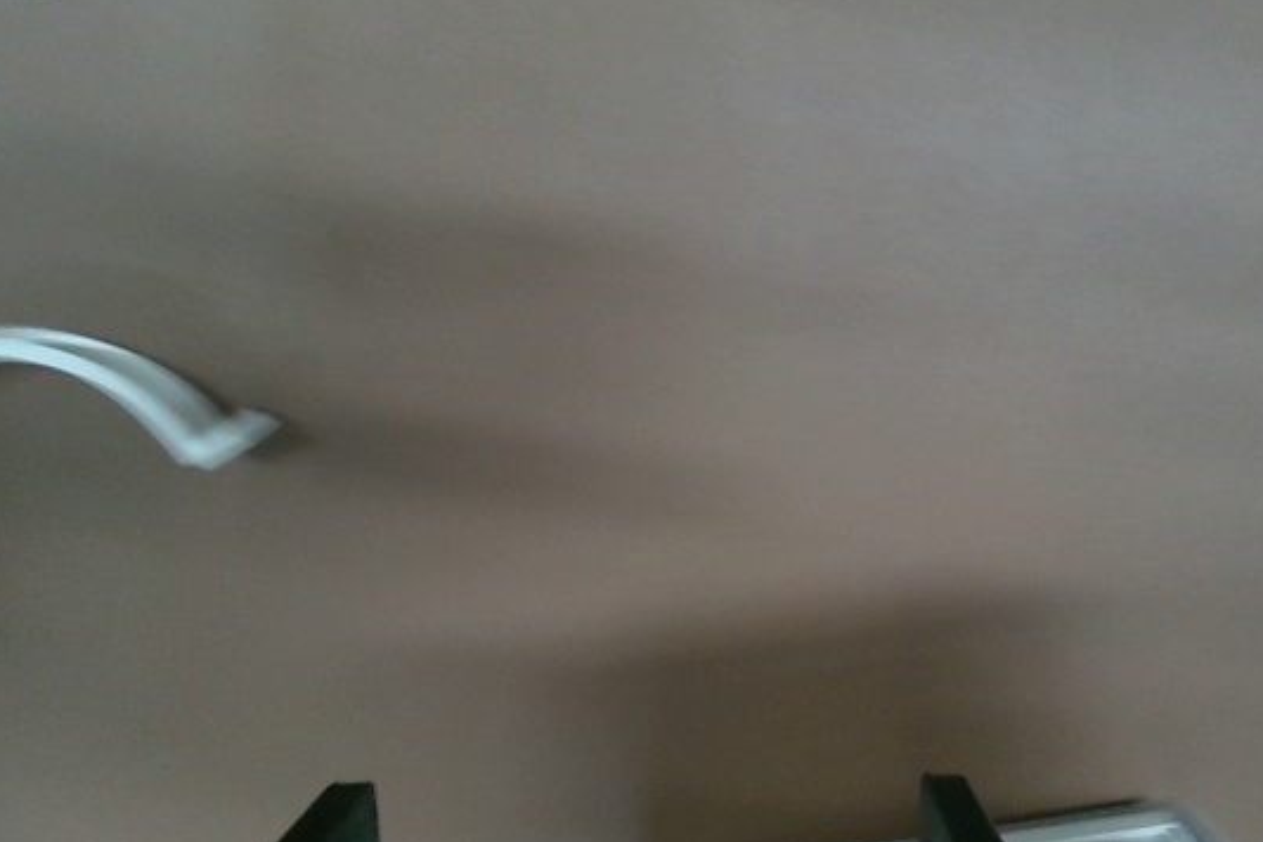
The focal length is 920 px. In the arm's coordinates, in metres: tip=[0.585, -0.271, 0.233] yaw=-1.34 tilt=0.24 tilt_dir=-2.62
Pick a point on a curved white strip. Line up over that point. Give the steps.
Curved white strip: pixel (114, 384)
Going straight down, the gripper lands at: (647, 423)
Error right in the image: about -0.204 m
Error up in the image: about 0.029 m
Image right, in the arm's axes = (cos(yaw), sin(yaw)) = (cos(-1.34), sin(-1.34)) = (0.229, -0.973)
Image up, in the arm's axes = (-sin(yaw), cos(yaw)) = (0.973, 0.229)
Move = error right * image right + error up * image up = -0.204 * (0.229, -0.973) + 0.029 * (0.973, 0.229) = (-0.018, 0.205) m
New position = tip + move = (0.585, -0.271) + (-0.018, 0.205) = (0.567, -0.066) m
Distance to move = sqrt((-0.018)^2 + 0.205^2) = 0.206 m
Lined up before moving (within 0.02 m)? 0.206 >= 0.02, so no
